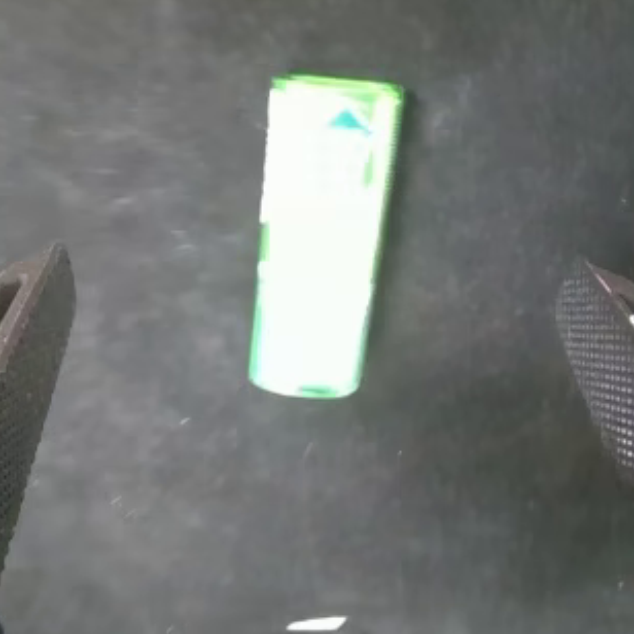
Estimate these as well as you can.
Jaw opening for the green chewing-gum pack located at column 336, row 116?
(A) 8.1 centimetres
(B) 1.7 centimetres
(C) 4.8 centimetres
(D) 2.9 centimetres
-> D
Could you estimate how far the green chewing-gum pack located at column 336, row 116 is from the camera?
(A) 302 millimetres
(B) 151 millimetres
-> B
